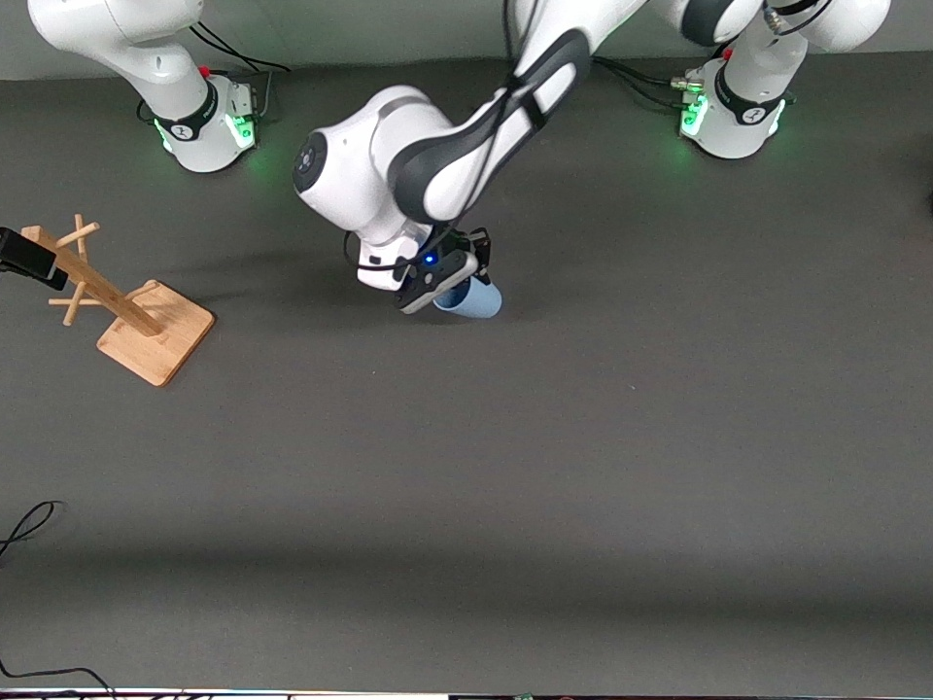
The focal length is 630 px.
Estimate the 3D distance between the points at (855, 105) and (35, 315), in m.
1.629
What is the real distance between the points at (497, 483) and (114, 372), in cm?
70.3
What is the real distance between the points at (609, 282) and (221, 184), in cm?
78.0
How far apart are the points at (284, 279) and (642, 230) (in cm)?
67.2
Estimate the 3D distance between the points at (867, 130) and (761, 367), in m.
0.561
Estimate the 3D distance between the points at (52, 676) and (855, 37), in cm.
148.9
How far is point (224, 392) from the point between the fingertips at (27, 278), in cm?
43.5
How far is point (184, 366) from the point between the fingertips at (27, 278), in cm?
43.6
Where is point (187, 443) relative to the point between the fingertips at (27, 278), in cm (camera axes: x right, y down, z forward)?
2.2, 23.7, 36.8
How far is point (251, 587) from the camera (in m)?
0.987
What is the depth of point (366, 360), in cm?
111.5
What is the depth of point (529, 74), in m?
0.619
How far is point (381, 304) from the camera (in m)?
1.153
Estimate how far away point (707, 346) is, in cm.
109.1
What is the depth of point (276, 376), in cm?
110.9
